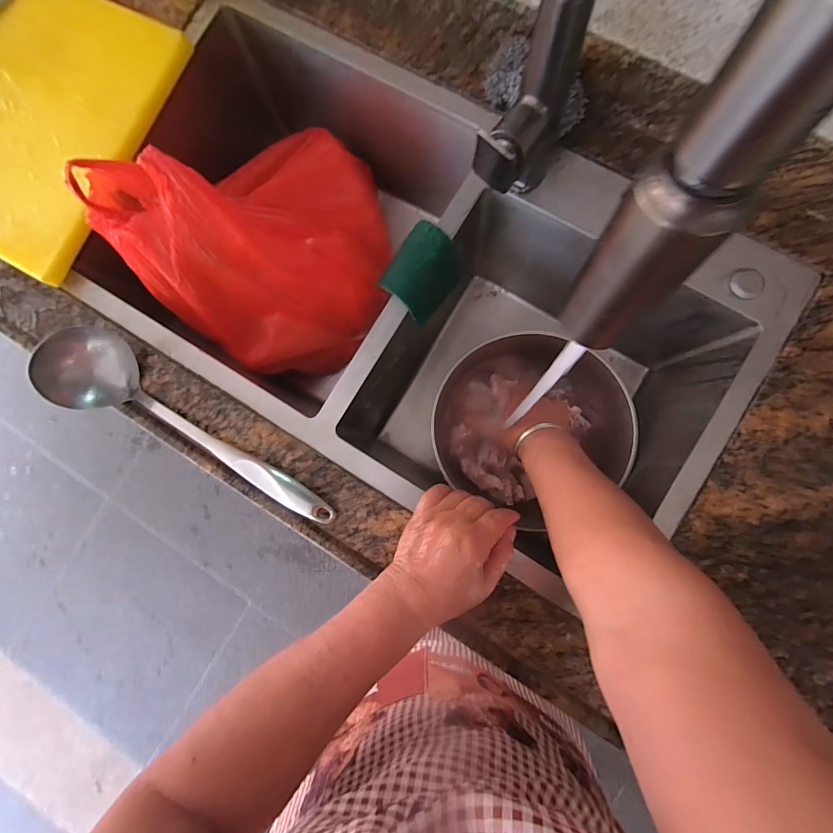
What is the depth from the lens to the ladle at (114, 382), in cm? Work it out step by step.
Edges: (27, 370), (332, 509)
Real size across the view ≈ 36.7 cm
Size in pixels = √((332 - 27)² + (509 - 370)²) = 335 px
Focal length ≈ 380 px
Depth = focal length × real size / size in pixels = 380 × 36.7 / 335 = 41.6 cm
